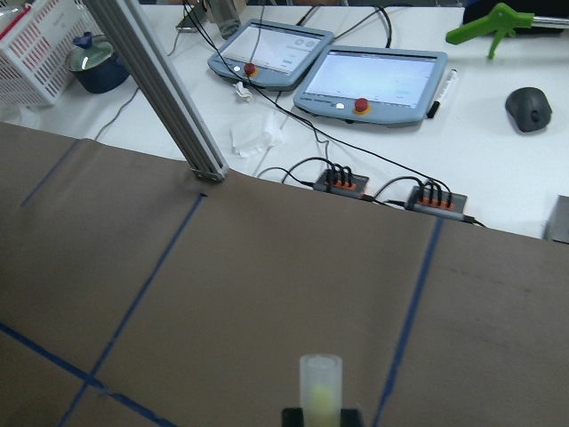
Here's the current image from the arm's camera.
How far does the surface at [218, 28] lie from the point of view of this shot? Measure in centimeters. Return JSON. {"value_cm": 125.6}
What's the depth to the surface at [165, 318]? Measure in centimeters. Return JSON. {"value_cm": 62.3}
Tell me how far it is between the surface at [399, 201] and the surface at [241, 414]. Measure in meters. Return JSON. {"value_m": 0.431}
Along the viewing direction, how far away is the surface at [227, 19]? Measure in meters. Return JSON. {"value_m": 1.182}
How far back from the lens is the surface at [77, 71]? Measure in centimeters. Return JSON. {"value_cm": 116.7}
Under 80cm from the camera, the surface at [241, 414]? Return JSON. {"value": true}
